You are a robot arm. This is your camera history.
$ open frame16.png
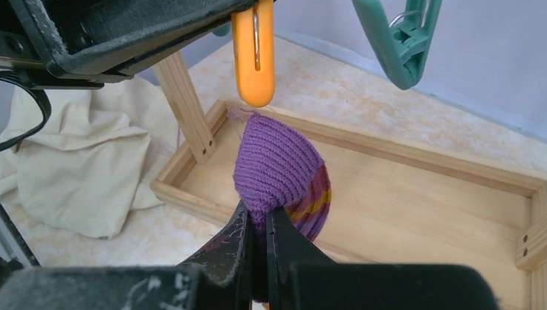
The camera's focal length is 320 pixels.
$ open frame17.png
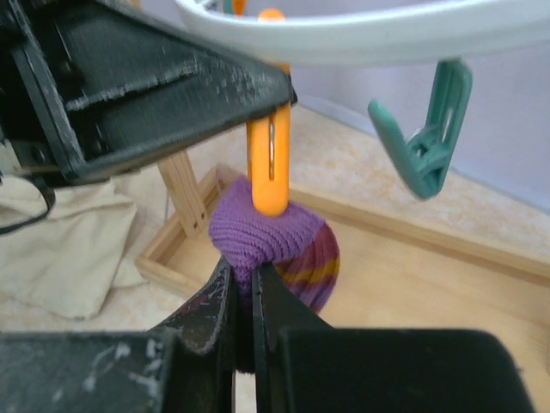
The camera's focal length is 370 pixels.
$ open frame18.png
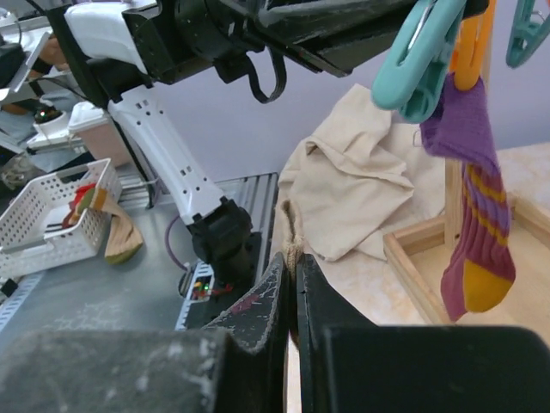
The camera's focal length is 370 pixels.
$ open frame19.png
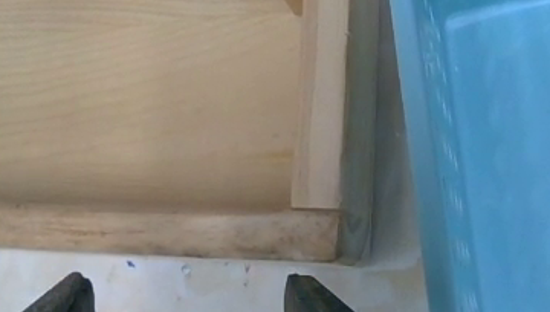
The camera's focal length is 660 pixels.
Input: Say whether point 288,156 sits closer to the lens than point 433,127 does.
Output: no
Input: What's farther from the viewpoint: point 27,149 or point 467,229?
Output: point 27,149
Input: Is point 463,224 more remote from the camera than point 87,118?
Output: no
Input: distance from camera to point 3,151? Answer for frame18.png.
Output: 274.9 cm
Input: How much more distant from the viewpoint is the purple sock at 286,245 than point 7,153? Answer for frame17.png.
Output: 2.8 cm
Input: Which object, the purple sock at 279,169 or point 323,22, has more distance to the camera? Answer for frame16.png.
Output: point 323,22
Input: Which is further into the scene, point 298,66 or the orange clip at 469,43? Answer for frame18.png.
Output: point 298,66
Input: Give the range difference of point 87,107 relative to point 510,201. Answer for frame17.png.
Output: -49.8 cm
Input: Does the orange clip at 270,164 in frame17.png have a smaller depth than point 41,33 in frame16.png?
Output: no
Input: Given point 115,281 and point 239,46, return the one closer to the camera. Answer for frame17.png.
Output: point 239,46
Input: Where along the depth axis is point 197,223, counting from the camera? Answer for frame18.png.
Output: 53.7 cm
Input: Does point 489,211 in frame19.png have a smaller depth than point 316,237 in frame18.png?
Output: yes
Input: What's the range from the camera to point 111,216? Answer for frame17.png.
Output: 57.6 cm
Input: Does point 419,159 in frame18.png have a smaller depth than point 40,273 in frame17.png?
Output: no
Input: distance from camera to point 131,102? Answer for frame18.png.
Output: 50.7 cm
